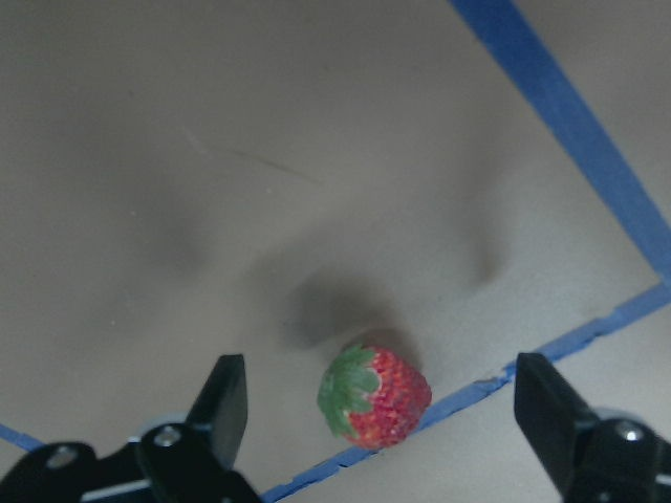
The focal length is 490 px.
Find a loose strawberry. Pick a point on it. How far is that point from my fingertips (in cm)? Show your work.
Where the fingertips would meet: pixel (379, 369), depth ≈ 15.9 cm
Loose strawberry: pixel (374, 397), depth ≈ 14.6 cm
Ahead = object depth − fingertip depth = 14.6 − 15.9 = -1.3 cm
Right of the fingertips ≈ -0.2 cm
Down from the fingertips ≈ 0.5 cm
Straight-line distance = √(ahead² + right² + down²) = √((-1.3)² + (-0.2)² + 0.5²) = 1.4 cm
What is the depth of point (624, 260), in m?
0.144
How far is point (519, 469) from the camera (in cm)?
20.6
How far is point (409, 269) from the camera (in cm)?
14.8
